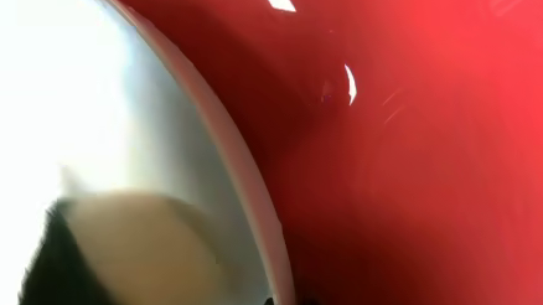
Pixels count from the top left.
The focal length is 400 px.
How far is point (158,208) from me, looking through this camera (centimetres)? 11 centimetres
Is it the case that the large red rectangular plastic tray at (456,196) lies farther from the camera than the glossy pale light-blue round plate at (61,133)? no
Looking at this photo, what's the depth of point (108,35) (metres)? 0.11 metres
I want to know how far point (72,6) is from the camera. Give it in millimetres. 112 millimetres
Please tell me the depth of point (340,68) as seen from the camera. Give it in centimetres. 8 centimetres
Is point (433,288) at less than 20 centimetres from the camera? yes
